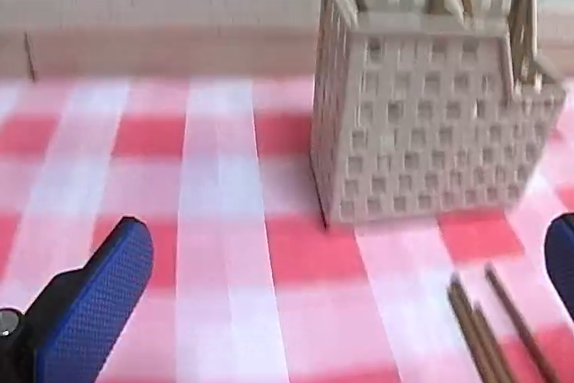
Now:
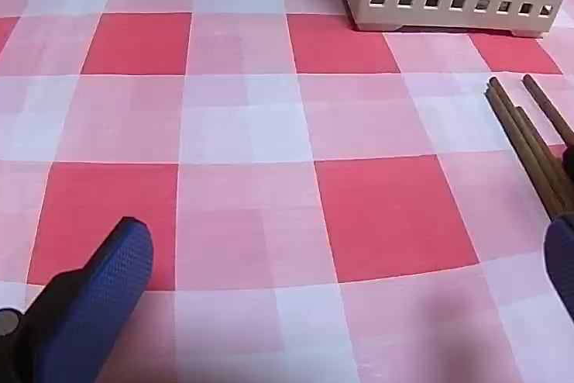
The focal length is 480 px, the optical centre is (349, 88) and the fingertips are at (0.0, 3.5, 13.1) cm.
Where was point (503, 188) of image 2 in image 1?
out of view
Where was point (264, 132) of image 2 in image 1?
[247, 350]
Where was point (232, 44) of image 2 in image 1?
[216, 256]
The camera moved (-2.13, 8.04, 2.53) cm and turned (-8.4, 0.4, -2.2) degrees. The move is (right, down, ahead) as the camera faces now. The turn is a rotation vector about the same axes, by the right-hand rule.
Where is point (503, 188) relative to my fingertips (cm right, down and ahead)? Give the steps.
In image 1: out of view, so can't triangulate
Depth ~ 20.4 cm
Right of the camera ~ 6.9 cm
Down from the camera ~ 4.5 cm
From the fingertips = (right, down, depth) - fingertips = (6.9, 4.5, 20.4) - (0.0, 3.5, 13.1) = (6.9, 1.0, 7.3) cm
Between the fingers? no
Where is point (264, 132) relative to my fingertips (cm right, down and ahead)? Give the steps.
In image 1: (247, 350)
Lens distortion: too large to triangulate
Depth ~ 20.8 cm
Right of the camera = (x - centre x) * depth / focal length = (264 - 349) * 20.8 / 480 = -3.7 cm
Down from the camera = (y - centre y) * depth / focal length = (132 - 88) * 20.8 / 480 = 1.9 cm
From the fingertips = (right, down, depth) - fingertips = (-3.7, 1.9, 20.8) - (0.0, 3.5, 13.1) = (-3.7, -1.6, 7.7) cm
Between the fingers? no
